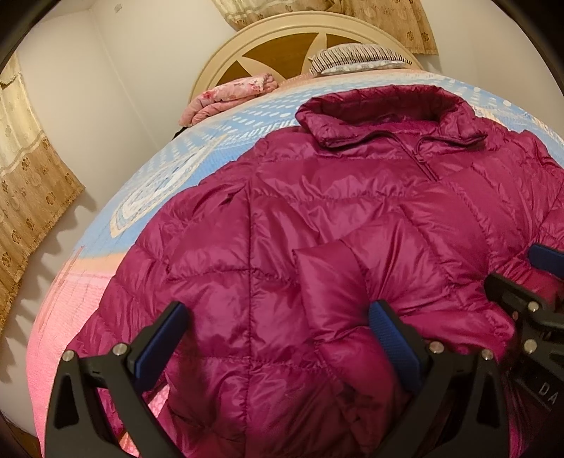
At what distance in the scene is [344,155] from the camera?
0.588ft

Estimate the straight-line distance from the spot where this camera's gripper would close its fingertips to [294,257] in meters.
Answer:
0.038

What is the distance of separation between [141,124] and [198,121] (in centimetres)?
113.4

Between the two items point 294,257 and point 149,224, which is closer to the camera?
point 294,257

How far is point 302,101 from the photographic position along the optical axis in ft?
1.709

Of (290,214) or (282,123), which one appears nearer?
(290,214)

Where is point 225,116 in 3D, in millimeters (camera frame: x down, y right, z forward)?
(-526, -208, 795)

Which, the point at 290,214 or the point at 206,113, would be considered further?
the point at 206,113

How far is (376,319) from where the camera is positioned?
0.086 meters

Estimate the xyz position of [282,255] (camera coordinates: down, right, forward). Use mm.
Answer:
(8, 4, 110)

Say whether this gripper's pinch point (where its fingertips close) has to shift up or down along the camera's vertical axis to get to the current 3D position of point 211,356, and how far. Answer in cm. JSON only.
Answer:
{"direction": "down", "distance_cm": 2.5}

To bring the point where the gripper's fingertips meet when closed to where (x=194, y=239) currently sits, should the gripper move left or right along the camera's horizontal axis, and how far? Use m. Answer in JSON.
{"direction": "left", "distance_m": 0.052}

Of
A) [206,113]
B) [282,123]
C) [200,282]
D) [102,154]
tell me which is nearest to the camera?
[200,282]

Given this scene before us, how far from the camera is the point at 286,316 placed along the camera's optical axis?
9.5 centimetres

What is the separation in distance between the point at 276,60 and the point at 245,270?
1627mm

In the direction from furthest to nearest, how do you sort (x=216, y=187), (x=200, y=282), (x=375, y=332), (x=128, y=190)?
1. (x=128, y=190)
2. (x=216, y=187)
3. (x=200, y=282)
4. (x=375, y=332)

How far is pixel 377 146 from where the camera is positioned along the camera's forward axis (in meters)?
0.179

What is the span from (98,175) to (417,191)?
186.6 centimetres

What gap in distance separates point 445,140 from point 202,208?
0.851 ft

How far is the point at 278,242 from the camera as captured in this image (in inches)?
4.46

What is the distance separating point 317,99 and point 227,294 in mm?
257

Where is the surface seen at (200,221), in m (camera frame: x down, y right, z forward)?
(-0.014, -0.056, 0.155)

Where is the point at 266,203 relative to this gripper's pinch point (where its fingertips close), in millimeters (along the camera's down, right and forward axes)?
(-58, -5, 4)

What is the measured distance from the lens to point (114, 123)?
128.9 cm

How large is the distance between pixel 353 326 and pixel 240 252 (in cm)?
6.9

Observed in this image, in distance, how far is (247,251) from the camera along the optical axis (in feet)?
0.371

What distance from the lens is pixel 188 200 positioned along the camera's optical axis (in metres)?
0.198
